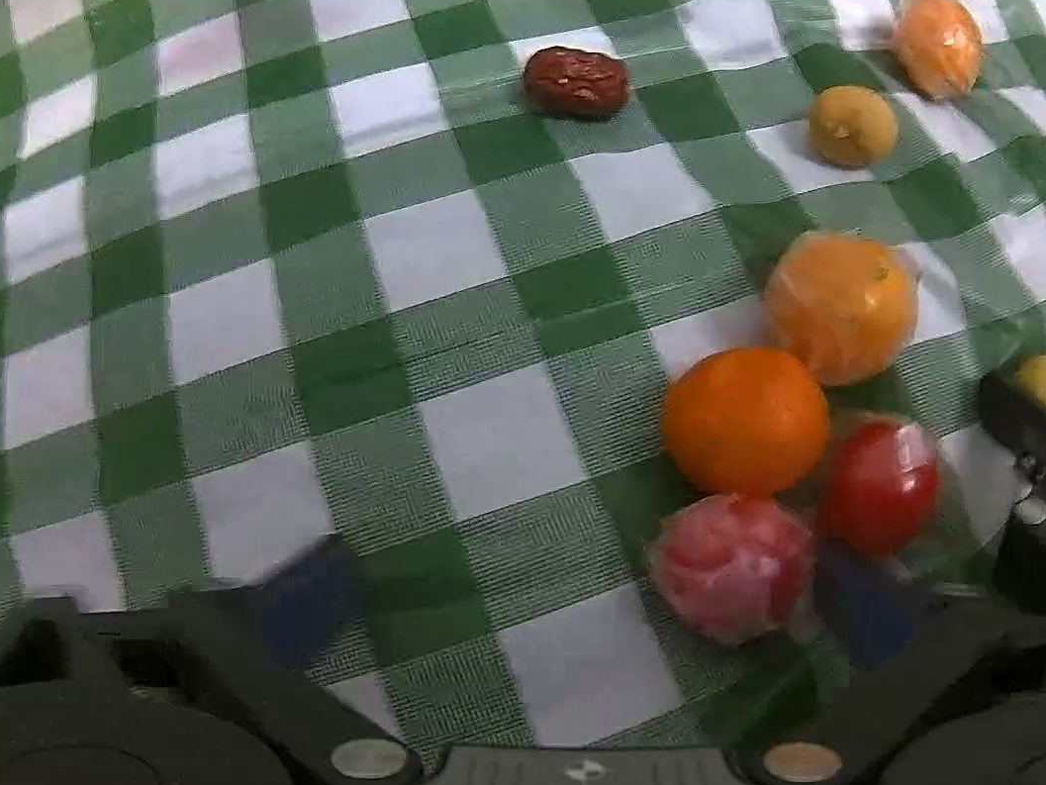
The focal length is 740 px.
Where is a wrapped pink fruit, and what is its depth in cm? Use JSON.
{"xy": [733, 564], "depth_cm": 13.8}
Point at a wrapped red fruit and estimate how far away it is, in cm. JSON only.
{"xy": [880, 485], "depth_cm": 14.7}
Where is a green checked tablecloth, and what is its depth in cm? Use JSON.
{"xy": [464, 419], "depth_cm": 17.0}
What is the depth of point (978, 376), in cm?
17.8
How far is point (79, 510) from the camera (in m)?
0.151
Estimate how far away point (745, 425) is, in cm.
15.2
